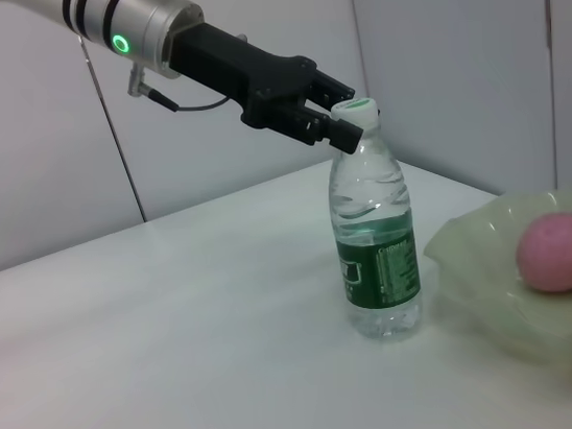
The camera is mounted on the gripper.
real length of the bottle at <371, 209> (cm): 19
